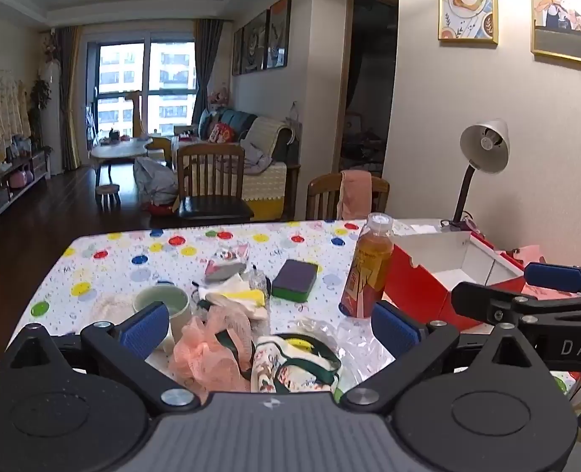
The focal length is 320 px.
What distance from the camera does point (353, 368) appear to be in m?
0.41

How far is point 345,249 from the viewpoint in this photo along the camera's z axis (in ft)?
2.54

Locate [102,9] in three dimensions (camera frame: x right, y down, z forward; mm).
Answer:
(-2432, -2988, 2784)

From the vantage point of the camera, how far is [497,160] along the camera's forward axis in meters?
0.64

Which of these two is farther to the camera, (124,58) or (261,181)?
(124,58)

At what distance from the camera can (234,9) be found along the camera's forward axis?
316.7cm

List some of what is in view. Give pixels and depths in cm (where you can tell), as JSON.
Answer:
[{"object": "pink mesh pouf", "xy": [206, 348]}, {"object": "red box", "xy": [459, 268], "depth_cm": 71.4}, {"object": "table", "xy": [113, 268], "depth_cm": 58.7}]

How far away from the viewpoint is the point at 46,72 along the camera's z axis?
2.94 m

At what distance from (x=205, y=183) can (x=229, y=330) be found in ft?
5.71

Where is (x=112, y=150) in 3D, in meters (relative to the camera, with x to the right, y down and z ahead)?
(-1.975, -0.952, 3.024)

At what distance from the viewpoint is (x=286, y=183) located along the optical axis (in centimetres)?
228.9

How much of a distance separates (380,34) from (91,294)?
3.90 metres

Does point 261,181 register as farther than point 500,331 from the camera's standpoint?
Yes

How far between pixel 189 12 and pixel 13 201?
3173 millimetres

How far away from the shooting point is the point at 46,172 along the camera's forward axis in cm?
324.5

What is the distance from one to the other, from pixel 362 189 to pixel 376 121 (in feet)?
9.53

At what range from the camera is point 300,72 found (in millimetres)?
2150

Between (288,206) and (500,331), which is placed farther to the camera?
(288,206)
